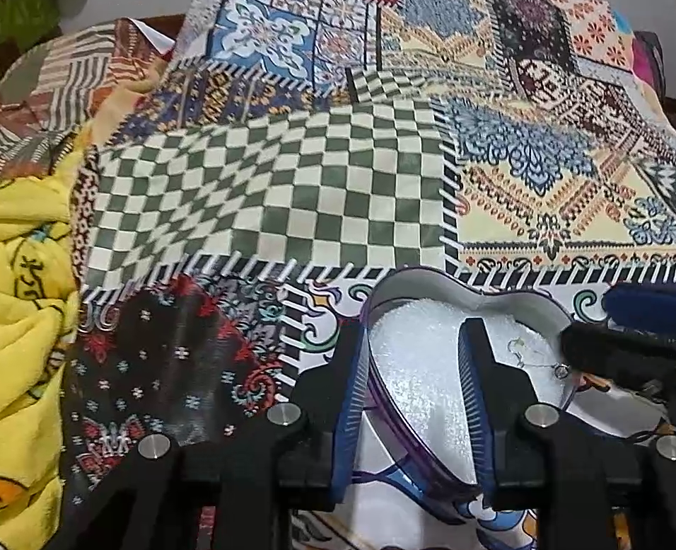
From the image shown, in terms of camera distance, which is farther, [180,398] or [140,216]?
[140,216]

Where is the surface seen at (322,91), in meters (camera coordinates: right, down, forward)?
(-0.022, -0.198, 0.447)

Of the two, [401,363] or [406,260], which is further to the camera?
[406,260]

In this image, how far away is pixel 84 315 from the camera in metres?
0.234

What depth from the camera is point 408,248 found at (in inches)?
9.35

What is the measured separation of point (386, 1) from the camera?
52.7cm

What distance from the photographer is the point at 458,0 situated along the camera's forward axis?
0.538 meters

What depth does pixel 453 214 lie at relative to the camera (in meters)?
0.242

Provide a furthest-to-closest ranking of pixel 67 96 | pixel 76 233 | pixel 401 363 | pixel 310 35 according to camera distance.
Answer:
pixel 67 96
pixel 310 35
pixel 76 233
pixel 401 363

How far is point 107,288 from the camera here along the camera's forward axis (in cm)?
24.4

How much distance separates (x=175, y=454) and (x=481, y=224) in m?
0.209

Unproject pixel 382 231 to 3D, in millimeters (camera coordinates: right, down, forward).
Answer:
(25, -24, 239)

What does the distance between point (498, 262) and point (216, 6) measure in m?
0.458

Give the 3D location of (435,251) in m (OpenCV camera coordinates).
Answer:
(0.054, -0.013, 0.235)

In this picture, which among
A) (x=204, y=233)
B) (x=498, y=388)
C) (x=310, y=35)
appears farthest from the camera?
(x=310, y=35)

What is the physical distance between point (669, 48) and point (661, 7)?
0.211m

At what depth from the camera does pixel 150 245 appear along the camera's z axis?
0.247 meters

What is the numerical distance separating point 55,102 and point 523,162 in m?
0.823

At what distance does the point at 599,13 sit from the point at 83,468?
91.7 centimetres

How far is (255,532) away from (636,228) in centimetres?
27.7

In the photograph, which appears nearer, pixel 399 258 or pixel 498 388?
pixel 498 388

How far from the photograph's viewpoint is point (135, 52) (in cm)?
72.7

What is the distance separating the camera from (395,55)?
483 mm
